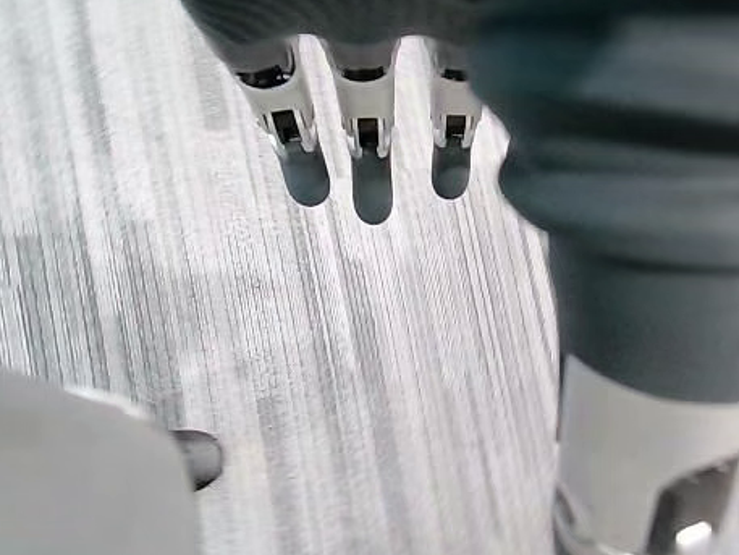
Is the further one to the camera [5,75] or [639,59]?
[5,75]

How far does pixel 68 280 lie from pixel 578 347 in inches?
21.24

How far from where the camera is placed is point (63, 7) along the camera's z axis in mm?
526

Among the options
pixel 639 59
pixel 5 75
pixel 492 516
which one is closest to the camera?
pixel 639 59

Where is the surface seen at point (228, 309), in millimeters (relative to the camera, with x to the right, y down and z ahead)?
(-155, 36, 540)

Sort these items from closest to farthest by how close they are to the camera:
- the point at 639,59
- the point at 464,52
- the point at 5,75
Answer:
the point at 639,59
the point at 464,52
the point at 5,75

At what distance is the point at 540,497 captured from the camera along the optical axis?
63.7 cm

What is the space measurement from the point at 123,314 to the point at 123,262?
2.11 inches

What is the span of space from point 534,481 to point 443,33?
67.4 cm

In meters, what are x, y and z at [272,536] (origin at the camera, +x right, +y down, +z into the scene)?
(-0.103, 0.276, 0.516)

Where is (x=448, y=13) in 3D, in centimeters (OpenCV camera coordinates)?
(1.1, -3.6, 6.7)

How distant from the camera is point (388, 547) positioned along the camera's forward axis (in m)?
0.556

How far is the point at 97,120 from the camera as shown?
52.2 cm

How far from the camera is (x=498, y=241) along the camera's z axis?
675 millimetres

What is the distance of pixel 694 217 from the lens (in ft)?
0.155

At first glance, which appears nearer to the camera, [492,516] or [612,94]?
[612,94]

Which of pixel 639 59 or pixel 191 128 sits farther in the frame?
pixel 191 128

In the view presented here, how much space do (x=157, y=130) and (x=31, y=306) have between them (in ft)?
0.720

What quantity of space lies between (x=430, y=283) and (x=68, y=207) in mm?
409

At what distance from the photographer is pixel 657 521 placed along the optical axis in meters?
0.074

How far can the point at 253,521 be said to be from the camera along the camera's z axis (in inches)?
20.19

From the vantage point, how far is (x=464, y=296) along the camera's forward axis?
0.641 m

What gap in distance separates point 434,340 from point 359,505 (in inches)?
8.40
